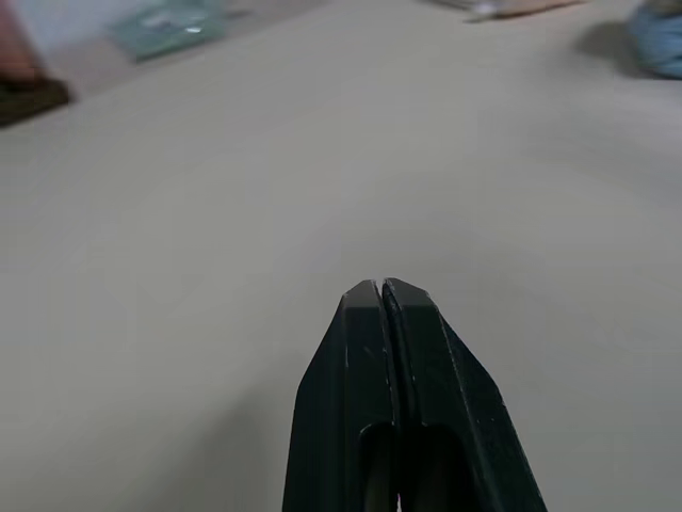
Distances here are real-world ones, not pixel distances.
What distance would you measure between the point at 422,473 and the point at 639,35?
37.5cm

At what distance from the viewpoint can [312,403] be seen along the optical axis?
0.207 ft

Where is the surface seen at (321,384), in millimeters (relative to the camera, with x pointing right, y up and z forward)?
(-3, -20, 65)

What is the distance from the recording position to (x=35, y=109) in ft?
1.183

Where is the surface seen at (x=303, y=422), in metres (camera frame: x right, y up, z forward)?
(-0.006, -0.024, 0.061)

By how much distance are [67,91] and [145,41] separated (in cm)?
12.5

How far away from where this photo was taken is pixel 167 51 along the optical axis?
45.2 centimetres

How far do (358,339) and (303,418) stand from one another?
15 mm

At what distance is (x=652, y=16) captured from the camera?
0.999 feet

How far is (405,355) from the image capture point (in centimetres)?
6.7

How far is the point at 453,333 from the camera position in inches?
2.89

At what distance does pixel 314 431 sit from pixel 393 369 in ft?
0.053

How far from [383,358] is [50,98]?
427 millimetres

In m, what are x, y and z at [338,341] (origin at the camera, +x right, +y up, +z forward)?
(-0.001, -0.014, 0.071)

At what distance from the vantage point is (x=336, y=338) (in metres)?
0.072

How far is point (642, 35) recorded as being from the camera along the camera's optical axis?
0.995 ft

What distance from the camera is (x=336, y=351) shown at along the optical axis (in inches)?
2.72

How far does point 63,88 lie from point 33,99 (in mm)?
26
